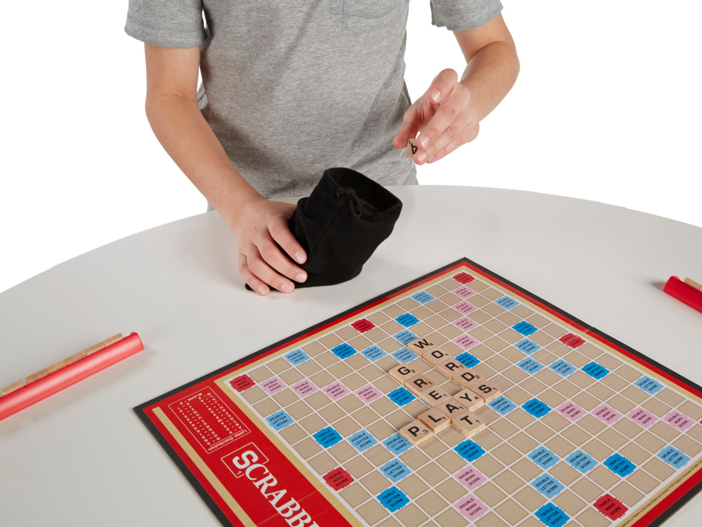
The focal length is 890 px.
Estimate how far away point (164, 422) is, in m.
0.84
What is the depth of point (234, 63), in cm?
113.4
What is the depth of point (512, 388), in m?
0.87
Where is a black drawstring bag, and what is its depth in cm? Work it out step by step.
Position in the image: (341, 225)
Edge pixels: (304, 286), (371, 179)
Apparent span = sqrt((371 - 304)^2 + (286 - 179)^2) = 126 px
True span ≈ 13.5 cm
Distance = focal length * true span / apparent span = 890 * 13.5 / 126 = 95.4 cm
